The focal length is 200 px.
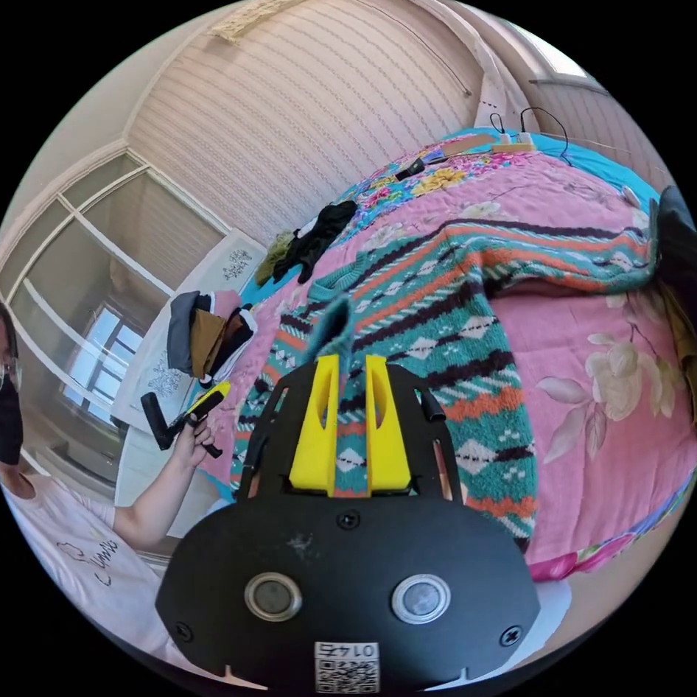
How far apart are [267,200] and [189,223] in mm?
872

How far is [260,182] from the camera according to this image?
1.369m

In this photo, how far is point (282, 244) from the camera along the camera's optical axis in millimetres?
1277

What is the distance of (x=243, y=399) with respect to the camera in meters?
0.570

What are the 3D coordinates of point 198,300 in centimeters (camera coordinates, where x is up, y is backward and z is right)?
(18.9, -66.7, -58.1)

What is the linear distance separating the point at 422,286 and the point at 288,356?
1.131 feet

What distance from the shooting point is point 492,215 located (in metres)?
0.307

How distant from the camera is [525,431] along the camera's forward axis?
0.134m

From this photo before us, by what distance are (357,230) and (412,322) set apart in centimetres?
61.8

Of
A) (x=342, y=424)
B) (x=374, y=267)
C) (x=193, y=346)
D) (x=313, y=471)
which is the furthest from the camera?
(x=193, y=346)

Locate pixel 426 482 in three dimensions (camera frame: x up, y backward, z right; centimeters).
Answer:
(-4.3, -5.5, 2.5)

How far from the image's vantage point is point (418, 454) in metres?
0.064

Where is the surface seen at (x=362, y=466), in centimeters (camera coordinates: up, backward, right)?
(-13.8, -21.9, 1.6)

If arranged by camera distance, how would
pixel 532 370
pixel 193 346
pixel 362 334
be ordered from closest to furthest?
1. pixel 532 370
2. pixel 362 334
3. pixel 193 346

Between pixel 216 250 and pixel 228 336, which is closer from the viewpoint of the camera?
pixel 228 336

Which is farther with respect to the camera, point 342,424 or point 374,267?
point 374,267

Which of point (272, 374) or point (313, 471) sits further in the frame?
point (272, 374)

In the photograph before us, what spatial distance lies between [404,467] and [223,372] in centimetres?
91.3

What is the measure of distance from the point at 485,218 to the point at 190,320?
947mm

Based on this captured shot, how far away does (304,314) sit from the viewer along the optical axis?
1.813 ft

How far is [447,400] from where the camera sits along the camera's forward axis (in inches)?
8.12

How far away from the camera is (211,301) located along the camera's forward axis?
0.696 m

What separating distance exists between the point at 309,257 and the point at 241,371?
0.527 metres
